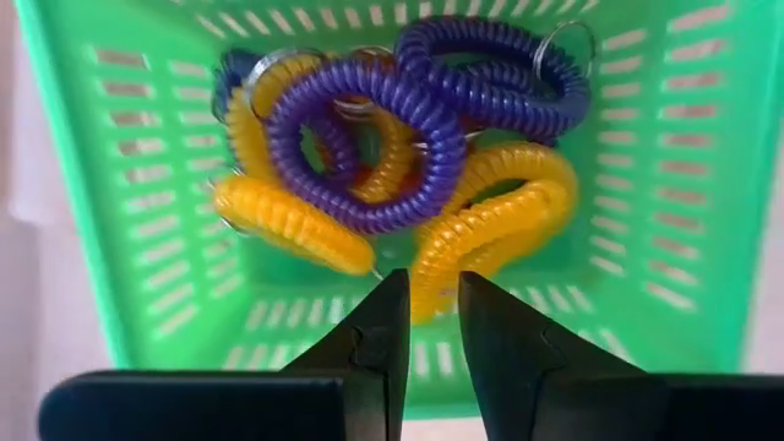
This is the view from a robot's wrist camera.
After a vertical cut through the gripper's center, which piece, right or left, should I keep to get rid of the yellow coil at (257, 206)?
right
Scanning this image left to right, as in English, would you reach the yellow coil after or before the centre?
before
